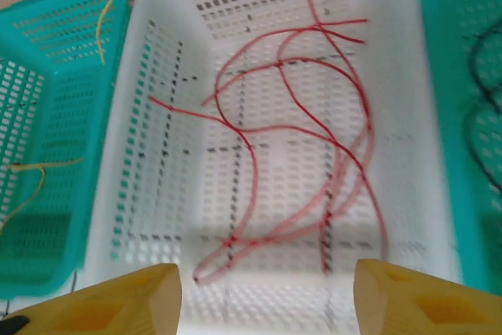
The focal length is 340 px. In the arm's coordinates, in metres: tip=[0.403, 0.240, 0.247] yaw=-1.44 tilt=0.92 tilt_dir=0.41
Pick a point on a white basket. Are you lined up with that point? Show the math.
White basket: pixel (172, 193)
Going straight down, the gripper lands at: (357, 293)
Error right in the image ≈ -0.175 m
Error up in the image ≈ 0.102 m
Image right, in the arm's axes = (cos(yaw), sin(yaw)) = (cos(-1.44), sin(-1.44)) = (0.130, -0.991)
Image up, in the arm's axes = (-sin(yaw), cos(yaw)) = (0.991, 0.130)
Move = error right × image right + error up × image up = -0.175 × (0.130, -0.991) + 0.102 × (0.991, 0.130) = (0.078, 0.187) m
Goal = tip + move = (0.403, 0.240) + (0.078, 0.187) = (0.481, 0.427) m
Distance to move = √(0.078² + 0.187²) = 0.203 m
Lined up (within 0.02 m)? 0.203 ≥ 0.02, so no
